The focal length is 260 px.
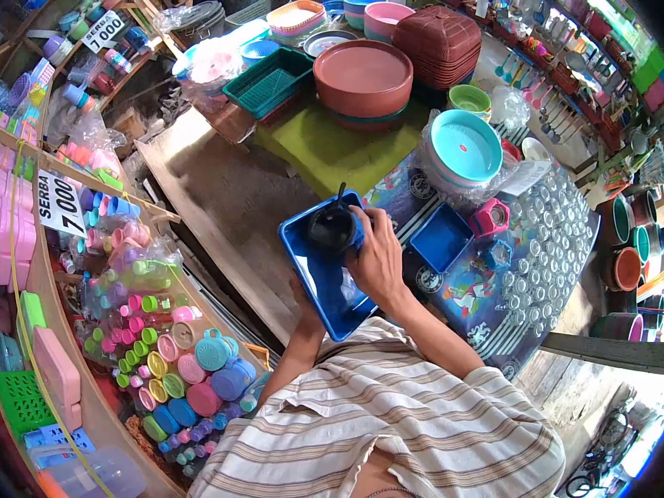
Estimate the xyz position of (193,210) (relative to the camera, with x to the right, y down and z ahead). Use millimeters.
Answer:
(-891, -243, 1468)

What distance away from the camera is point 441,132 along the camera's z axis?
0.835 meters

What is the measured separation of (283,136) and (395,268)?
924 millimetres

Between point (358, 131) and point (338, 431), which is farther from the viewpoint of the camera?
point (358, 131)

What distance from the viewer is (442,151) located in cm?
82.9

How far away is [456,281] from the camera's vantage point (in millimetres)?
921

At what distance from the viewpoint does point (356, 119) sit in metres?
1.058

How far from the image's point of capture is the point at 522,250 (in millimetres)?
912

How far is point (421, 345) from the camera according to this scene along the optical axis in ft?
1.252

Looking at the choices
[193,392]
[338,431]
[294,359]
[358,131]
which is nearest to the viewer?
[338,431]

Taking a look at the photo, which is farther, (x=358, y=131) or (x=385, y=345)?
(x=358, y=131)

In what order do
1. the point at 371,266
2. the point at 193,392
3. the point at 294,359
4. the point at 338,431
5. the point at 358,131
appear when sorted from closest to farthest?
the point at 338,431 < the point at 371,266 < the point at 294,359 < the point at 193,392 < the point at 358,131

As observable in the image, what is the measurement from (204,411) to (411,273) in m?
0.882

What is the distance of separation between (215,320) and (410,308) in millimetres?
753

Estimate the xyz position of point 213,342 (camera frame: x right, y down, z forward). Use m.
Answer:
(-0.346, 0.281, 0.665)

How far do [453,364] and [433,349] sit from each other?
4.8 cm

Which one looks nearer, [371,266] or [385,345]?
[371,266]

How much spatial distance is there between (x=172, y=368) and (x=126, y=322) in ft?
0.792

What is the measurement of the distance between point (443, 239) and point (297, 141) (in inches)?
29.11

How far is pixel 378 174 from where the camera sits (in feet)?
3.298

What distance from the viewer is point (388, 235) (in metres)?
0.395

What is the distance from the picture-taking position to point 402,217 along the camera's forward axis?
3.144ft

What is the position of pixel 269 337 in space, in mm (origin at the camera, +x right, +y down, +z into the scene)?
(-323, 464, 1250)
